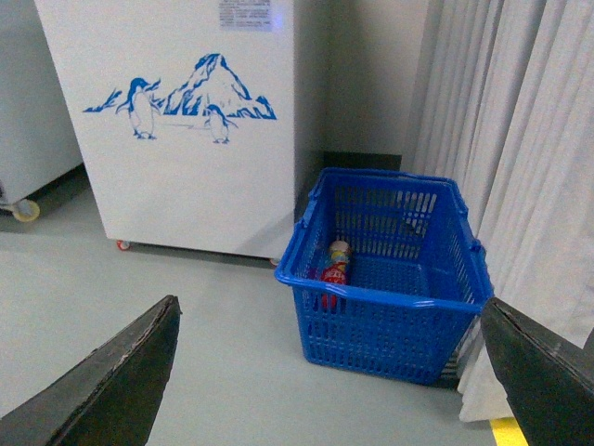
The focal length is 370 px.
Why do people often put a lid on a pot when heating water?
A lid keeps the heat in, so the water boils sooner.

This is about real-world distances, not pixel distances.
Measure the spot at (555, 136) to the spot at (346, 392), straight line.
527mm

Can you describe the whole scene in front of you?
A blue open-topped basket stands on a pale grey floor, with a small red item with a light top inside it. Behind it is a large white cabinet decorated with a blue drawing of penguins and icy peaks, and a pale curtain hangs on the right. Two dark gripper fingers reach in from the lower corners.

Guess how far the spot at (555, 136) is from the lens.
421mm

The spot at (346, 392) nearer to the lens than the spot at (151, 132)? True or false?
true

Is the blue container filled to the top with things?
No, it is mostly empty.

How far is the drink near (335, 268) from where the picture was taken?
881mm

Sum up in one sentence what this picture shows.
It shows a blue basket with a small red item in it, standing on a grey floor between a white cabinet and a pale curtain.

